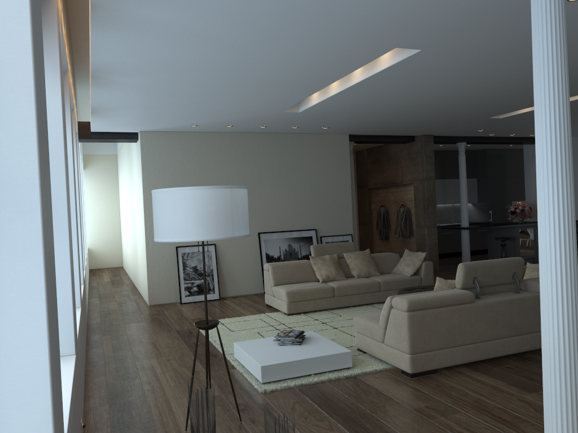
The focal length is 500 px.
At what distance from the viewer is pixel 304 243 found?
9568 millimetres

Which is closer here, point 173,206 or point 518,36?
point 173,206

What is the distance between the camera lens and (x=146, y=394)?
432cm

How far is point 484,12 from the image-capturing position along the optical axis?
12.7 feet

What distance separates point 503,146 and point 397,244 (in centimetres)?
469

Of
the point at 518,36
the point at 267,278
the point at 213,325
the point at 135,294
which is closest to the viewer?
the point at 213,325

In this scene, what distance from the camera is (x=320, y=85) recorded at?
19.5 ft

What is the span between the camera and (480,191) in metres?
14.5

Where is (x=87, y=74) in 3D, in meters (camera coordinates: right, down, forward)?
(-3.34, -2.37, 8.32)

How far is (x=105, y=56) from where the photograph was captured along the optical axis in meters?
4.51

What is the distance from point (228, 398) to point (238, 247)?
16.8 ft

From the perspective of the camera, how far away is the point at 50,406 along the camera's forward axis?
4.92 feet

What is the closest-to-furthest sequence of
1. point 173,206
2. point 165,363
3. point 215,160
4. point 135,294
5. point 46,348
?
1. point 46,348
2. point 173,206
3. point 165,363
4. point 215,160
5. point 135,294

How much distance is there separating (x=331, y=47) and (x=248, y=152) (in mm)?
4824

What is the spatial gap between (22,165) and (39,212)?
0.48 feet

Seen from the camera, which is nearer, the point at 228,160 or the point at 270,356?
the point at 270,356

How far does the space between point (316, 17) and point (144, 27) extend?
1324mm

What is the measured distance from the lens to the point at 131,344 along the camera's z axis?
19.8 ft

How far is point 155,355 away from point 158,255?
3.32 metres

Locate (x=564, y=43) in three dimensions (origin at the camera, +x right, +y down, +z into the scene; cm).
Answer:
(135, -85, 245)

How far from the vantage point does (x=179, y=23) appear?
3818 millimetres

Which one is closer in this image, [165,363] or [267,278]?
[165,363]

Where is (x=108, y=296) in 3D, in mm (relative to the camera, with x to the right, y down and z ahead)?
(-3522, 1571, 9775)
